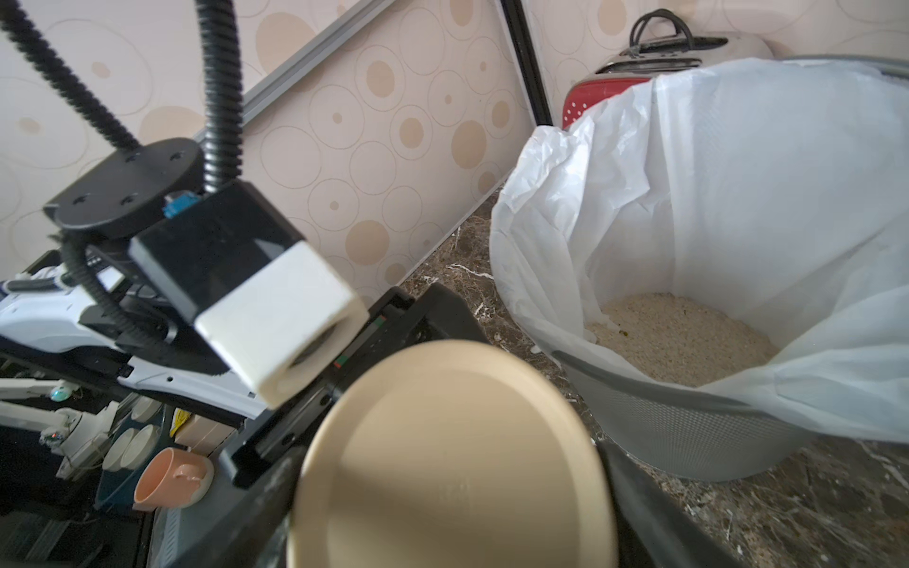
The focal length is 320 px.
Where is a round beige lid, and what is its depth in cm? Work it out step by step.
Location: (452, 468)
Edges: (307, 453), (597, 453)
Span in pixels = 597 - 307 = 290 px
Actual span: about 8.3 cm
Depth = focal length * actual span / span in pixels = 320 * 8.3 / 290 = 9.2 cm
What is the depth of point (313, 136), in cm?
60.1
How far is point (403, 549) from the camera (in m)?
0.08
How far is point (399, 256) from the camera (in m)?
0.81
